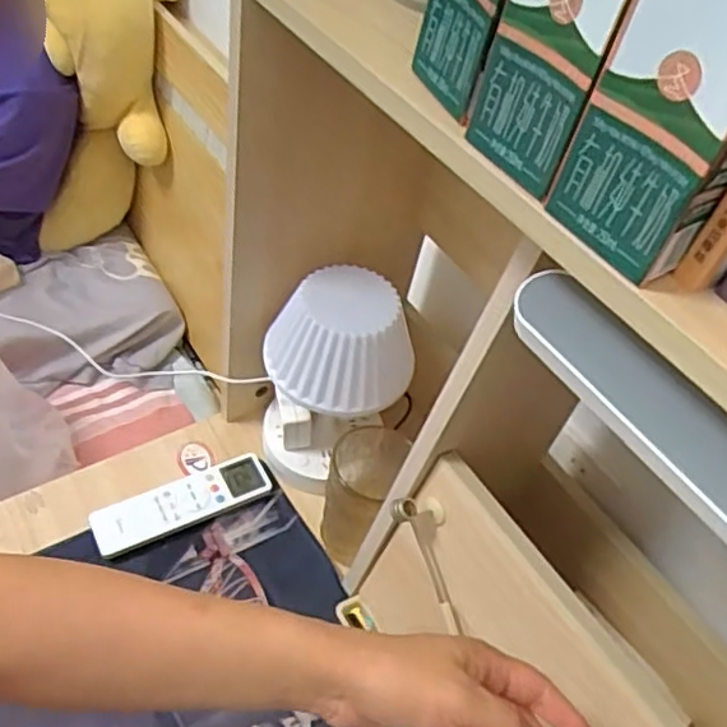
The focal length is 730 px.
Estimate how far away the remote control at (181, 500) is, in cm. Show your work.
Edge pixels: (94, 539), (266, 470)
Actual size across the view ≈ 18.2 cm
Size in pixels = √((266 − 94)² + (539 − 470)²) = 185 px
Depth = focal length × actual size ÷ size in pixels = 730 × 18.2 ÷ 185 = 71.8 cm
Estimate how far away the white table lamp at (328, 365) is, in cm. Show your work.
Edge pixels: (321, 267), (321, 493)
Actual size across the view ≈ 21.6 cm
Size in pixels = 493 − 267 = 226 px
Depth = focal length × actual size ÷ size in pixels = 730 × 21.6 ÷ 226 = 69.8 cm
